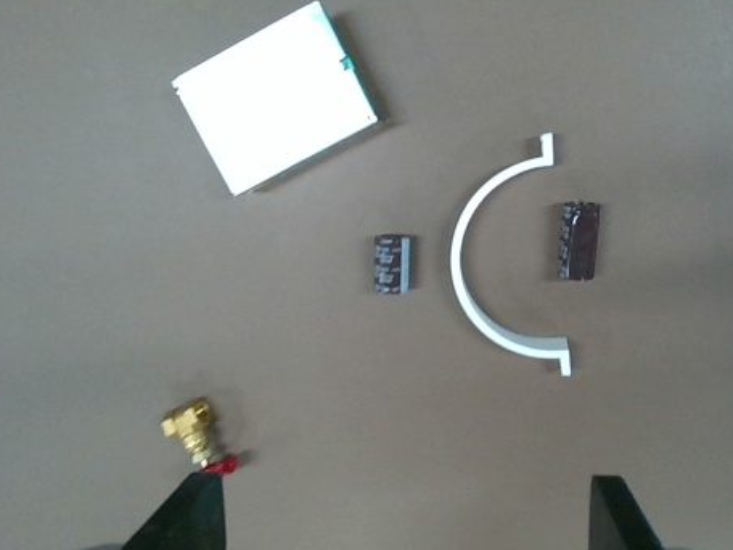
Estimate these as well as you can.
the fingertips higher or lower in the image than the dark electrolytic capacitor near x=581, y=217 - lower
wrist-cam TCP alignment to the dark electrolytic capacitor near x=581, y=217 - right by 5 inches / up by 3 inches
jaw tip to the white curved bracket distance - 15 inches
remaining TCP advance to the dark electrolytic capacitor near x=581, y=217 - 13 inches
